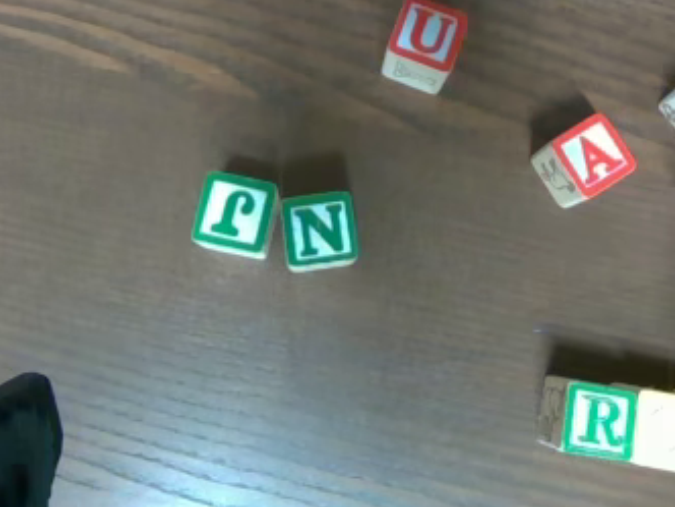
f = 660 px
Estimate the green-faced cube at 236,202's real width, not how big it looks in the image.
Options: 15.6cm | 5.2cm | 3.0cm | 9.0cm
3.0cm
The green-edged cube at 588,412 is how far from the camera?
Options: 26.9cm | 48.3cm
26.9cm
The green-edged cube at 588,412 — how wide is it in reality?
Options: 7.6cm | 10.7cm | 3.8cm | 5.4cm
3.8cm
